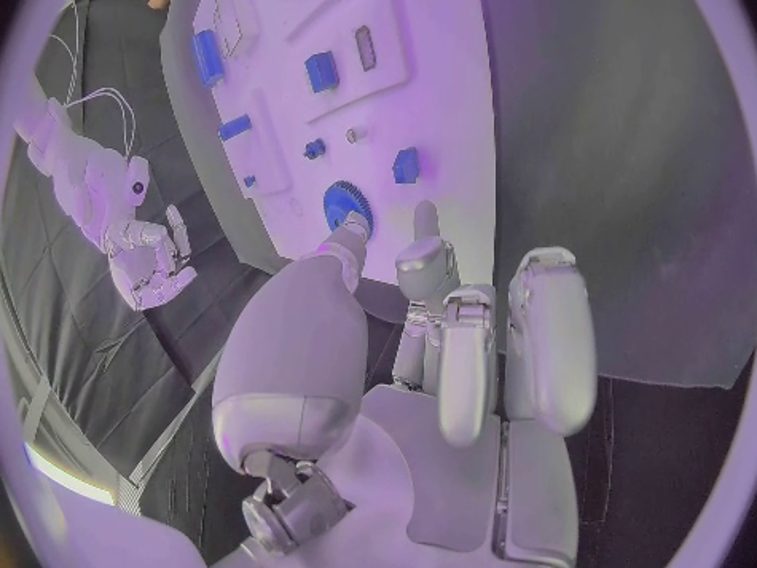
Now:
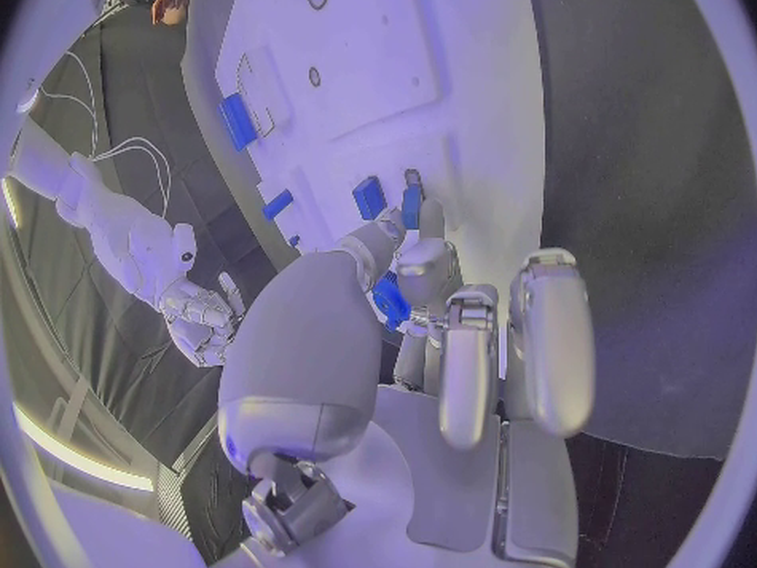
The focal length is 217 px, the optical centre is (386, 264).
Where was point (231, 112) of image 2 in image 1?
[203, 45]
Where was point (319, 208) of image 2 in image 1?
[275, 129]
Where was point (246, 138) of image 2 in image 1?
[213, 69]
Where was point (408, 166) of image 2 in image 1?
[359, 28]
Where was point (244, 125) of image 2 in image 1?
[213, 57]
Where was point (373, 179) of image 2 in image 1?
[327, 53]
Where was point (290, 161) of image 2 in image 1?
[252, 85]
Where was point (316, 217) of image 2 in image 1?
[272, 141]
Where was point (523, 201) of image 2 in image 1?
[467, 32]
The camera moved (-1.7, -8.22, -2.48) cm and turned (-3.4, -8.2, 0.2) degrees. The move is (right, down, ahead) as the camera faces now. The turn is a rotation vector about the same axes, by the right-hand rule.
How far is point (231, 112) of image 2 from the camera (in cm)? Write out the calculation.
In image 1: (203, 45)
Lens distortion: too large to triangulate
Depth by eye ≈ 20.7 cm
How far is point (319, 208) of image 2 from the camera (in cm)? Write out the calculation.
In image 1: (275, 129)
Lens distortion: too large to triangulate
Depth by eye ≈ 24.2 cm
